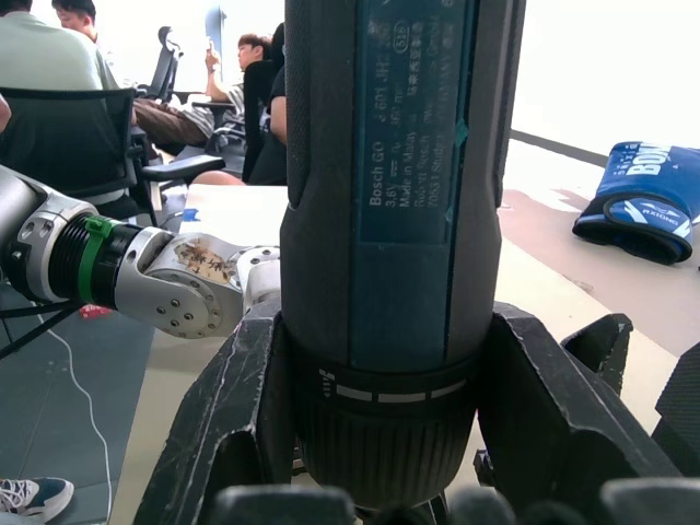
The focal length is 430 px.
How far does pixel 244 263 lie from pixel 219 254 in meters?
0.020

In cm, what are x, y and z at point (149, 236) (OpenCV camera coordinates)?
(-12.9, -1.4, 27.6)

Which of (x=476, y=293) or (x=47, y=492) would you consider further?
(x=47, y=492)

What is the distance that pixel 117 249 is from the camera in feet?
0.890

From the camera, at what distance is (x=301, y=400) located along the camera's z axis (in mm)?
79

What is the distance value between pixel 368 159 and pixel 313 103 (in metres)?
0.011

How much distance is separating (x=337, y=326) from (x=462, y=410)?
0.030 meters

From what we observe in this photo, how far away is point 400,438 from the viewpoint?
75 millimetres

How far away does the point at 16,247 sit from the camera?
0.265 meters

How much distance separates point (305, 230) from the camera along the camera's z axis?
0.066 metres

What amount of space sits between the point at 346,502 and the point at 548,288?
42.1cm

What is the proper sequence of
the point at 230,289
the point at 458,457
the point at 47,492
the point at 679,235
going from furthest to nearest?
the point at 47,492, the point at 679,235, the point at 230,289, the point at 458,457

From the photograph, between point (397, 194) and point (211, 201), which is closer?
point (397, 194)

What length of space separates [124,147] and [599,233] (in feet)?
4.647

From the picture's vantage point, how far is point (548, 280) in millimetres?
438

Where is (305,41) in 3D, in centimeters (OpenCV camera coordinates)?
(-0.6, -3.1, 6.1)

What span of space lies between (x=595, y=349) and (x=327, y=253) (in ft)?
0.296

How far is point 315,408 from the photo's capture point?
7.7 cm

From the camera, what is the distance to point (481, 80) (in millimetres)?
59

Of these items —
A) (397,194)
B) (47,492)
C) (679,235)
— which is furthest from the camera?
(47,492)

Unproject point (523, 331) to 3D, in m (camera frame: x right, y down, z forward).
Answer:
(0.029, 0.012, 0.072)

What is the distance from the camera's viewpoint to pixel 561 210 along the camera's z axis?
67.3 cm

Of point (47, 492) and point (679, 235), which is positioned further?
point (47, 492)
